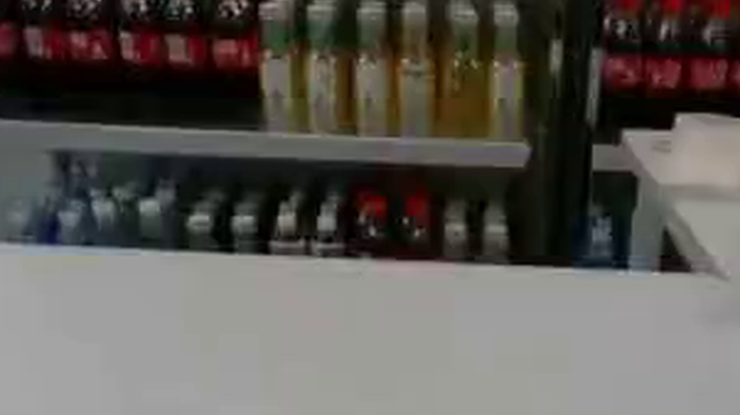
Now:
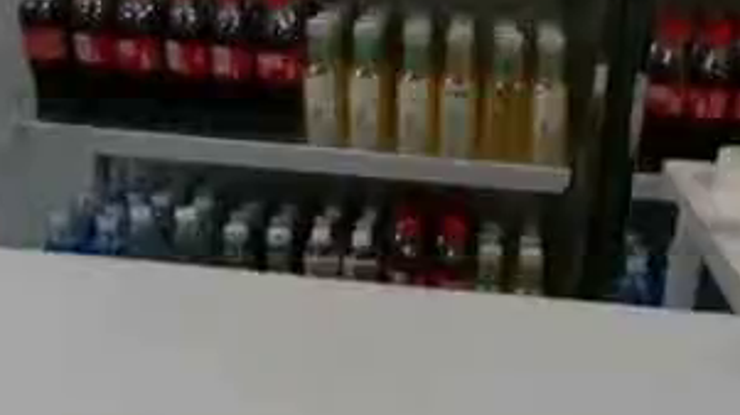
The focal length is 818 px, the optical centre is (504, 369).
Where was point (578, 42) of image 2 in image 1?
[533, 17]
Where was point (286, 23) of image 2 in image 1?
[239, 9]
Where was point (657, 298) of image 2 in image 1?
[622, 260]
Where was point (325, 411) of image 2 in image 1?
[294, 380]
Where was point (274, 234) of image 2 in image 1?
[239, 222]
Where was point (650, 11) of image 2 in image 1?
out of view
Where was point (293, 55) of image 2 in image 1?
[248, 41]
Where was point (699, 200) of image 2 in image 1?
[658, 167]
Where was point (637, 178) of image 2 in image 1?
[597, 149]
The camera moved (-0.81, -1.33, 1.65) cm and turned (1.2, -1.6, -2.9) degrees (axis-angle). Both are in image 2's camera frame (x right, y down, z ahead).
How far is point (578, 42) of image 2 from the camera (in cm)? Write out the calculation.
Same point in image 1: (533, 17)
Lens distortion: small
With the camera's turn undone = (533, 17) rotated by (-1.2, 1.6, 2.9) degrees = (573, 39)
Parallax in x = 573 - 578 = -5 px, too small to triangulate
Depth ≈ 123.7 cm
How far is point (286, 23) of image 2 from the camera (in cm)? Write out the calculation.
Same point in image 1: (239, 9)
Lens distortion: small
With the camera's turn undone = (239, 9) rotated by (-1.2, 1.6, 2.9) degrees = (284, 20)
Parallax in y = 20 - 23 = -3 px, too small to triangulate
Depth ≈ 124.3 cm
